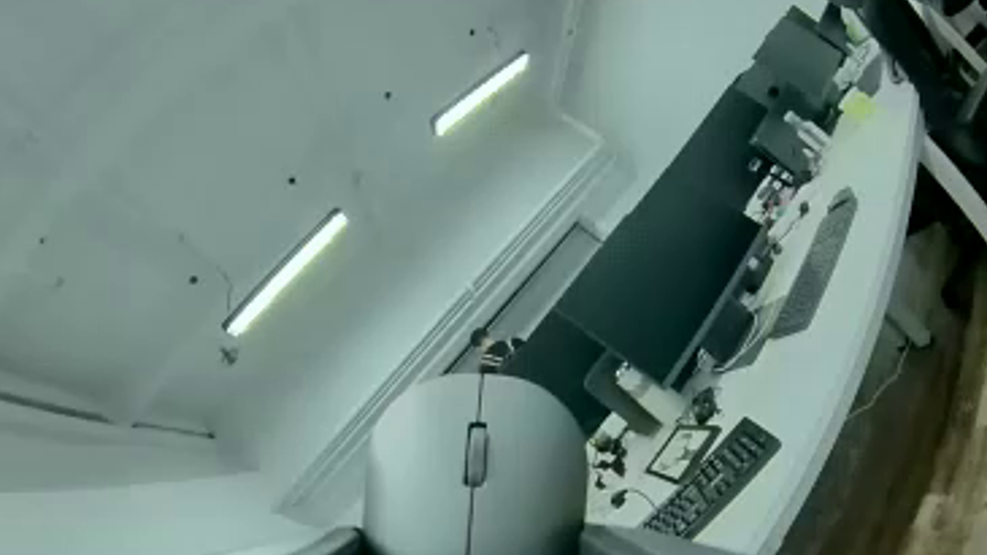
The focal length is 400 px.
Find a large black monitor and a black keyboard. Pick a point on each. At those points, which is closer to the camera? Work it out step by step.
Large black monitor: at (647, 296), depth ≈ 92.3 cm
Black keyboard: at (750, 445), depth ≈ 59.8 cm
Comparison: 59.8 < 92.3
Answer: black keyboard
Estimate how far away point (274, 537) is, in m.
2.779
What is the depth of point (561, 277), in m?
4.341
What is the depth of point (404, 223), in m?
4.089
